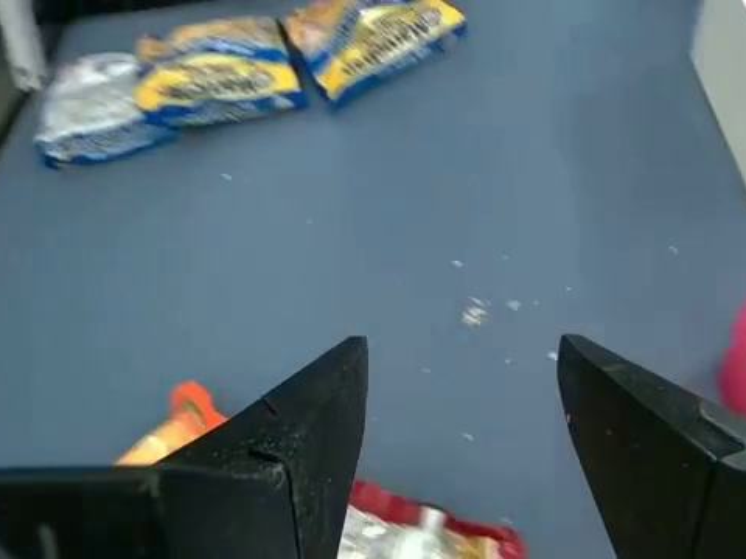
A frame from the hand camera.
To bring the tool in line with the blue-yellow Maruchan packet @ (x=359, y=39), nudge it left.
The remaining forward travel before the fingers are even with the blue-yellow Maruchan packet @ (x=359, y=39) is 35cm.
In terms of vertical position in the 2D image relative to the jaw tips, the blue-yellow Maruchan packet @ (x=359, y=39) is further up.
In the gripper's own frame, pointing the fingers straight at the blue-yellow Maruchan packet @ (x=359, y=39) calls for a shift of 7cm left and 10cm up.
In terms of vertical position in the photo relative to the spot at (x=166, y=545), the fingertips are further up.
